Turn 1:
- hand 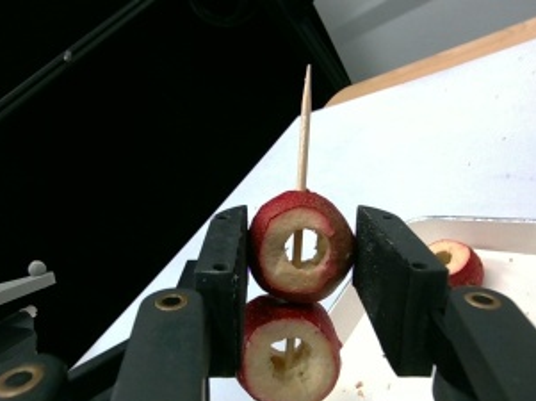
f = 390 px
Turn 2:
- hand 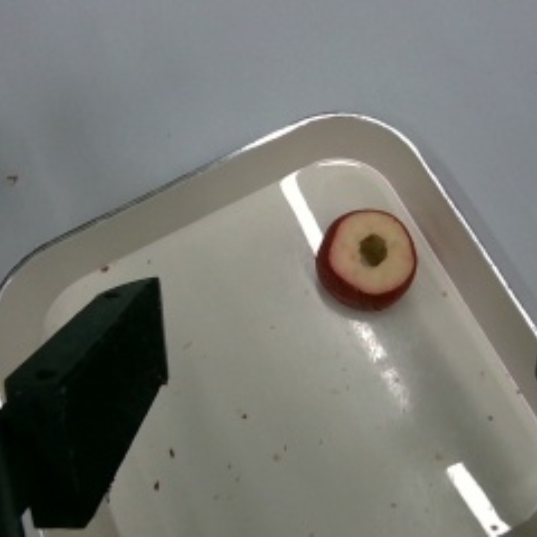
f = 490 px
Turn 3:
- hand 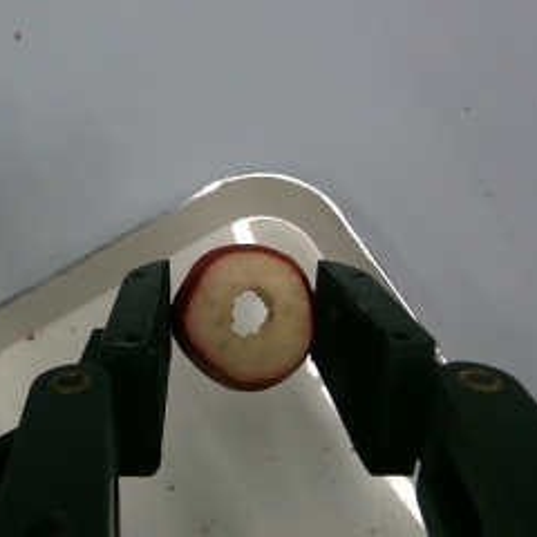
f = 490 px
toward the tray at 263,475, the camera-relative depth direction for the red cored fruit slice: farther
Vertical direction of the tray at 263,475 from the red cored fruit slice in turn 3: down
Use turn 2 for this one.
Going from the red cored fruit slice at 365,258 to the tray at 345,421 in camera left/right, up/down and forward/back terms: 0.6 cm to the left, 5.1 cm down and 0.4 cm forward.
